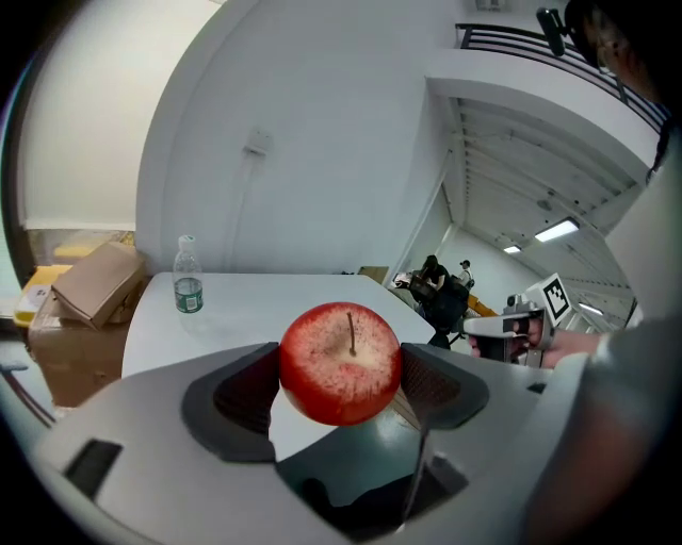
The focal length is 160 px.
What's the distance to the apple seen at column 341, row 363 from the camera position? Round it.
Answer: 0.07 meters.
What distance separates pixel column 263, row 374 from the camera? Round it.
Answer: 0.07 meters.
How much distance separates the camera from pixel column 435, row 219? Round it.
Answer: 2.90 meters.
